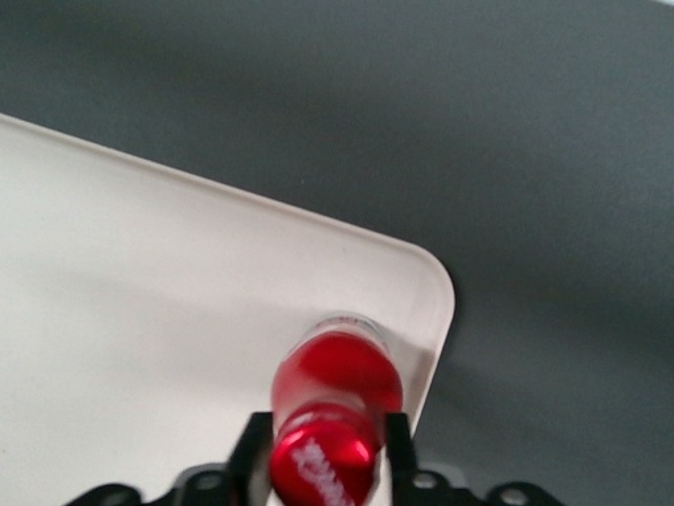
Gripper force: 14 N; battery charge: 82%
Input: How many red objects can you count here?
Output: Just one
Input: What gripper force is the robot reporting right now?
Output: The gripper force reads 14 N.
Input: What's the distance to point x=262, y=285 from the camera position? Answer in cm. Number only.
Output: 31.3
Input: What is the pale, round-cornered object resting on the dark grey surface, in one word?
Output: Tray
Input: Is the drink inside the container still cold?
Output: I can't tell its temperature from a photo.
